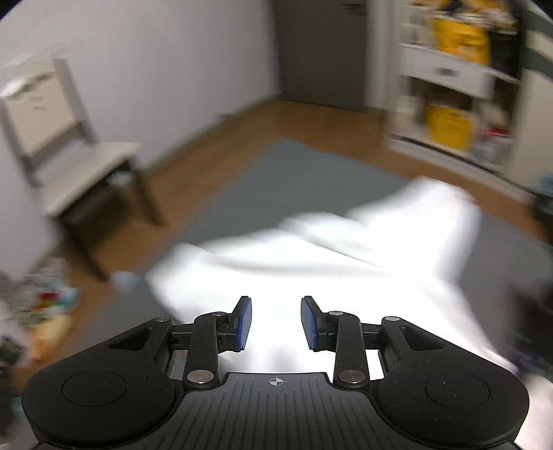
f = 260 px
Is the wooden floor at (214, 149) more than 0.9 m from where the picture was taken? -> Yep
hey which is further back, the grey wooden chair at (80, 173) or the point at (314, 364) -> It's the grey wooden chair at (80, 173).
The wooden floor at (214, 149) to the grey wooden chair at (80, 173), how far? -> Best guess: 0.920 m.
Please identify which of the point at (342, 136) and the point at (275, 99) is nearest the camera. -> the point at (342, 136)
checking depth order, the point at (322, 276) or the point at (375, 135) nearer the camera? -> The closer one is the point at (322, 276).
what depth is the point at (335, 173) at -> 0.472 m or so.
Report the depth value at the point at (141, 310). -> Maybe 0.311 m.
